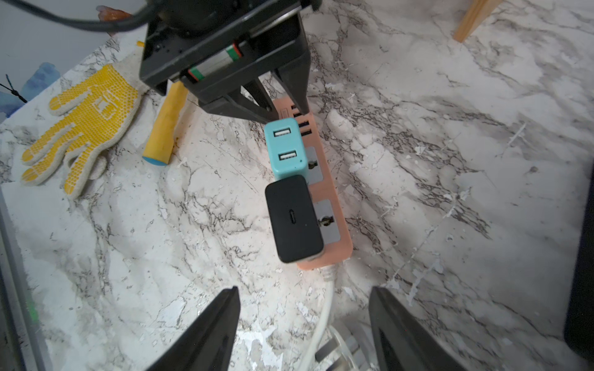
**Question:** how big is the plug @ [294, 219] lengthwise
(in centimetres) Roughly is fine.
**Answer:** My estimate is 5 cm.

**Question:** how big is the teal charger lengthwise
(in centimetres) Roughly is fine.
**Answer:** My estimate is 4 cm.

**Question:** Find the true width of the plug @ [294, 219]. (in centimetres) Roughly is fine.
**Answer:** Around 3 cm, I'd say.

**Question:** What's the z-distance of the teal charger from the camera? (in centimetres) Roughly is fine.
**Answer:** I'd say 14 cm.

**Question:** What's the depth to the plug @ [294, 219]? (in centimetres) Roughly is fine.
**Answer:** Looks like 13 cm.

